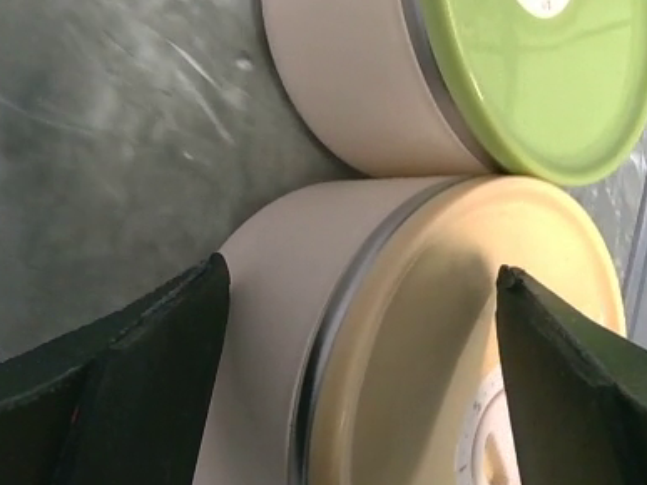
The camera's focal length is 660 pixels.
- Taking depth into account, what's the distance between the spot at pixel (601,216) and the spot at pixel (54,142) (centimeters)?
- around 26.6 cm
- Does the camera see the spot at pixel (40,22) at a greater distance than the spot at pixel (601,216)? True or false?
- false
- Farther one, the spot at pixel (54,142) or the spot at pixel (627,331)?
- the spot at pixel (627,331)
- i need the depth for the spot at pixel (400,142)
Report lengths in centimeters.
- around 17.0 cm
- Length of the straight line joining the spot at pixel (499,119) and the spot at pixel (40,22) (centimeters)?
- around 10.7 cm
